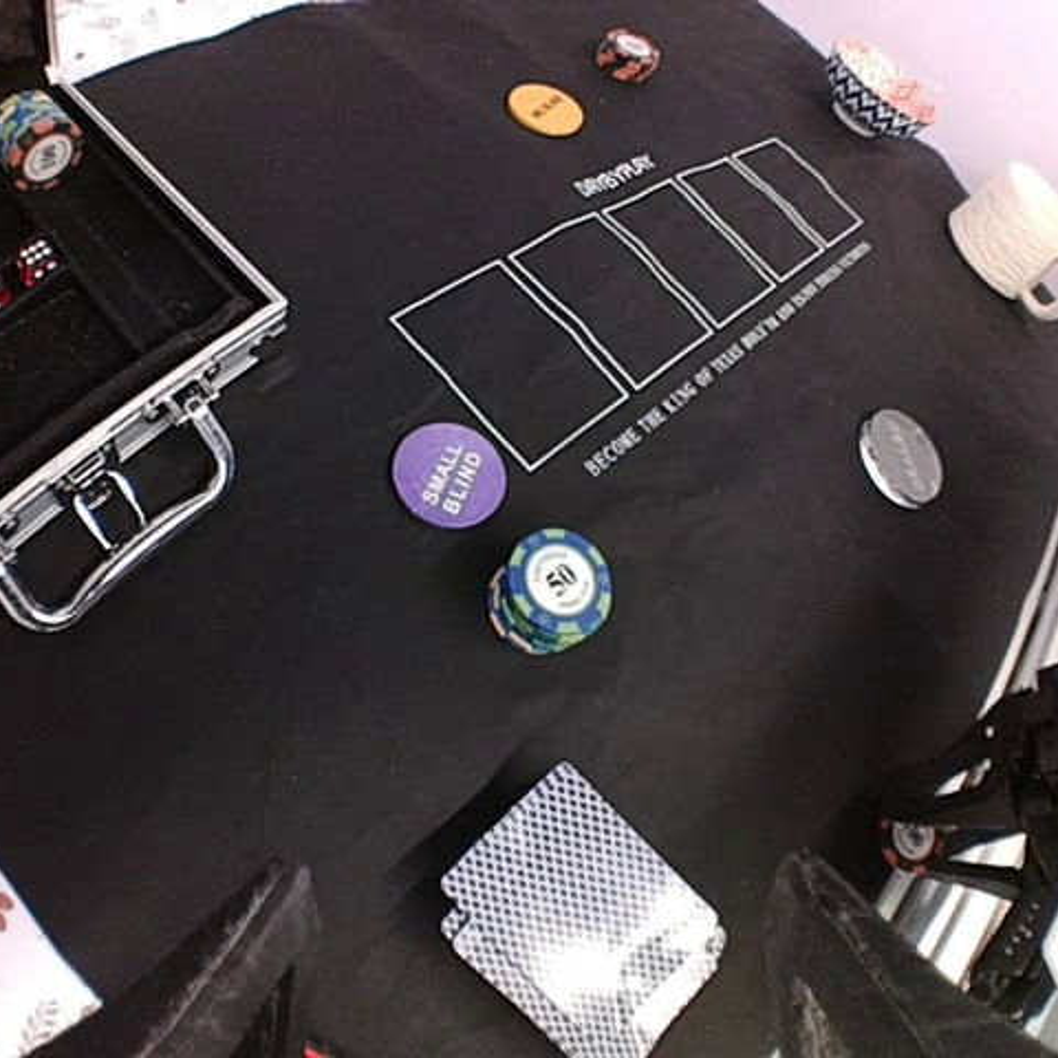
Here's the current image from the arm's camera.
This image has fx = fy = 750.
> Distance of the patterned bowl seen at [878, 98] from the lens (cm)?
52.4 cm.
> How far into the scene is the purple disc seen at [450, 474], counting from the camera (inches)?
11.9 in.
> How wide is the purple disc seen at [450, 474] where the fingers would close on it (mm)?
46 mm.
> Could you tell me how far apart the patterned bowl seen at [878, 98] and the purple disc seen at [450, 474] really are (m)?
0.518 m.
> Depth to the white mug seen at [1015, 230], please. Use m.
0.509 m.
